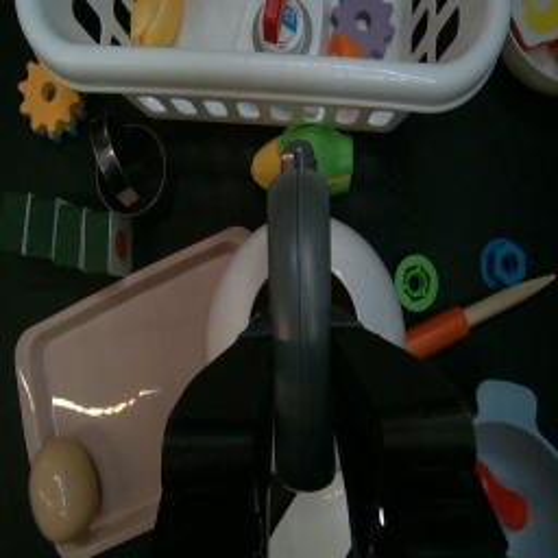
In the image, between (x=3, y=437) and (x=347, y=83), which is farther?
(x=3, y=437)

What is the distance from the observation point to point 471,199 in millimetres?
256

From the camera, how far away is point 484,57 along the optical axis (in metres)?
0.17

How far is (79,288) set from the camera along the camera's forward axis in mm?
271

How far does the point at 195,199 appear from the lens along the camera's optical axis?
26.8 centimetres

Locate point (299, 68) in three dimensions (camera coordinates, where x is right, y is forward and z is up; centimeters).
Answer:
(0.9, 16.7, 7.7)

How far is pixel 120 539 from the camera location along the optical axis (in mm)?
248

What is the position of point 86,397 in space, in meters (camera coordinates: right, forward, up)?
(-0.150, 0.262, -0.070)

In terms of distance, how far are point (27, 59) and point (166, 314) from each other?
0.20m

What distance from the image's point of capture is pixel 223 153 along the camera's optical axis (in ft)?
0.88

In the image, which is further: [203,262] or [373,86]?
[203,262]

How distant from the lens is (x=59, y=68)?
0.17m

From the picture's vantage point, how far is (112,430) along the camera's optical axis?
0.849ft

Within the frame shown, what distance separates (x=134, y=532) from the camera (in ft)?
0.81

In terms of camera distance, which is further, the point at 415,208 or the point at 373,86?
the point at 415,208

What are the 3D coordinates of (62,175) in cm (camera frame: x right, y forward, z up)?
(-17.8, 27.6, 6.2)

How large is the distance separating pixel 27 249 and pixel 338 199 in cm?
22.8

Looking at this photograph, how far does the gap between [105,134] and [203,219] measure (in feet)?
0.27

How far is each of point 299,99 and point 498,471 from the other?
233 millimetres

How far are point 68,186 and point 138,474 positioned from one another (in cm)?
18.0

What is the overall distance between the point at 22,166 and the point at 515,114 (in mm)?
393
